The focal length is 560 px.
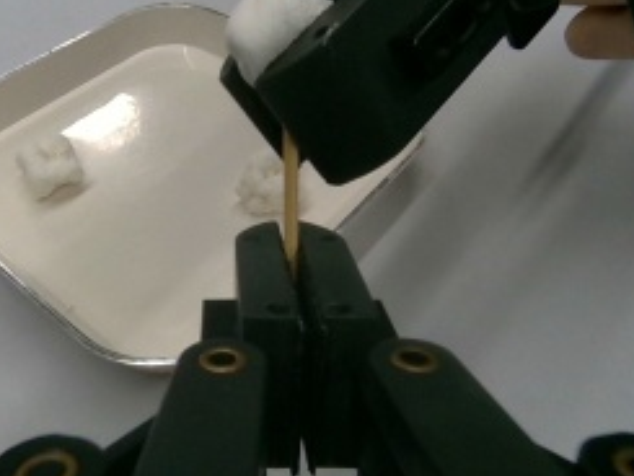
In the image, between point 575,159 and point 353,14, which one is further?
point 575,159

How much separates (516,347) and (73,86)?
0.20 metres

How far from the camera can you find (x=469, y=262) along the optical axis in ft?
0.63

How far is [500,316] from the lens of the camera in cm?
18.0

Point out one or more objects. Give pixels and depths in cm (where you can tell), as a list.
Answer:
- metal tray (3,84): 20.8 cm
- thin wooden skewer (291,192)

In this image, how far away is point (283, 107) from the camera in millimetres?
90

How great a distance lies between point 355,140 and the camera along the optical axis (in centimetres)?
9.2

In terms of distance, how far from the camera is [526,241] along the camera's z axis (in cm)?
20.2

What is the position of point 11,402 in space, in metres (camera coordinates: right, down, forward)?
(-0.083, 0.045, 0.143)

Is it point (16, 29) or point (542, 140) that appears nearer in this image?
point (542, 140)

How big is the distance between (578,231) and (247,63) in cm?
15.3

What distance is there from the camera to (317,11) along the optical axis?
9.2cm

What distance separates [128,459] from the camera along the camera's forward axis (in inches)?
2.48

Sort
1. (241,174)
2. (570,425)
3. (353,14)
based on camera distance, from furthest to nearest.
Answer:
(241,174) > (570,425) > (353,14)

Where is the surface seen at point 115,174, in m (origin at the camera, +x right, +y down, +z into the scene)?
(-0.075, -0.024, 0.202)

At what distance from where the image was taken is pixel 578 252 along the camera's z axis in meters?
0.20

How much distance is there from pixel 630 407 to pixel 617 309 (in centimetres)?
3.3

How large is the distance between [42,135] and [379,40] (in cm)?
17.2
